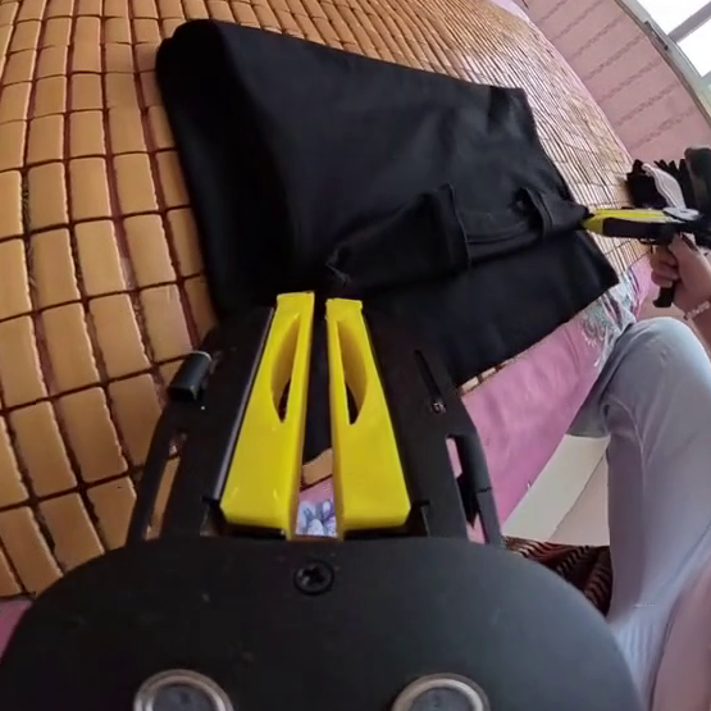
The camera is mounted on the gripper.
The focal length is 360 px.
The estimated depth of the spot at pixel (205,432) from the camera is 75 mm.
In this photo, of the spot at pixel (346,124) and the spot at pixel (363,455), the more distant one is the spot at pixel (346,124).
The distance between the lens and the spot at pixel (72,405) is 128 mm.
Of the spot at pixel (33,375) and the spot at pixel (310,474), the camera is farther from the spot at pixel (310,474).
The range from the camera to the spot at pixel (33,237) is 125 mm.
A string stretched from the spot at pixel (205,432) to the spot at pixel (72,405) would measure 105 mm.
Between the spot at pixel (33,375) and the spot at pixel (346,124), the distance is 264 mm.
